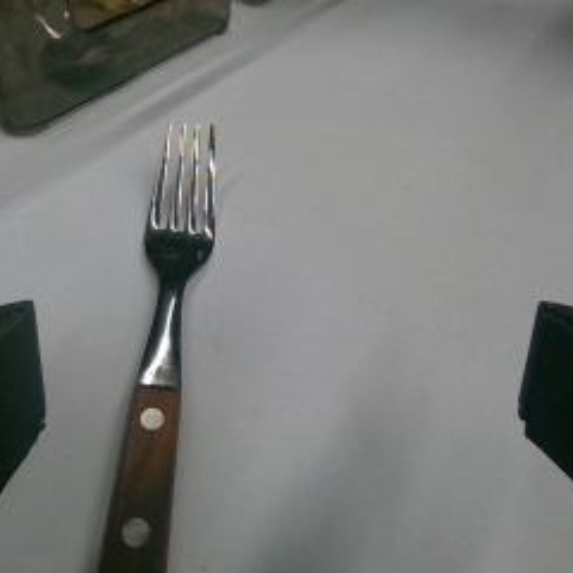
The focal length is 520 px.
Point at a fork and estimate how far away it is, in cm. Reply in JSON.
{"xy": [180, 235], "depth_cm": 18.4}
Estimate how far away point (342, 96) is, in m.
0.26
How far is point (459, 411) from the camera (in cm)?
15.2
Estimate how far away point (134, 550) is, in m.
0.11
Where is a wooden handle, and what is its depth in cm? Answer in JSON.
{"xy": [134, 550], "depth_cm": 11.4}
